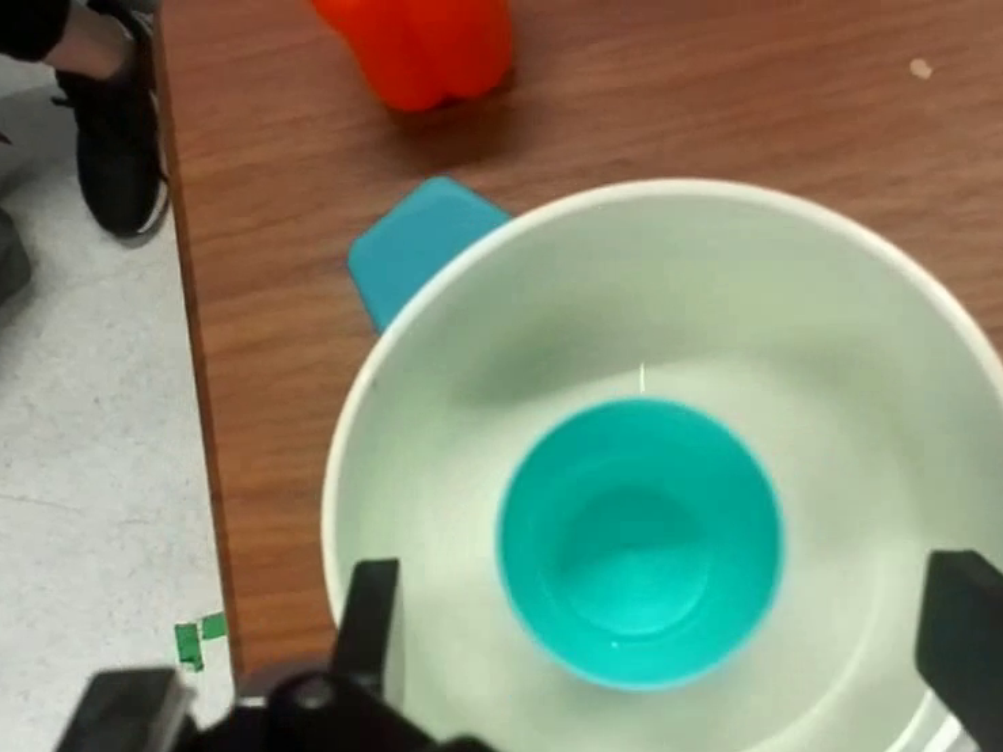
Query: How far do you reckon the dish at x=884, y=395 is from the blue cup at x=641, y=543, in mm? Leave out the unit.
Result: 60
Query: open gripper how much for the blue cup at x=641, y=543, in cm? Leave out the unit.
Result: 6.1
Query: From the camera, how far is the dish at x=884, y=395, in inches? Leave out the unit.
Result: 7.9
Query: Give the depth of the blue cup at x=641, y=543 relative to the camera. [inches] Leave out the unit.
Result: 8.8
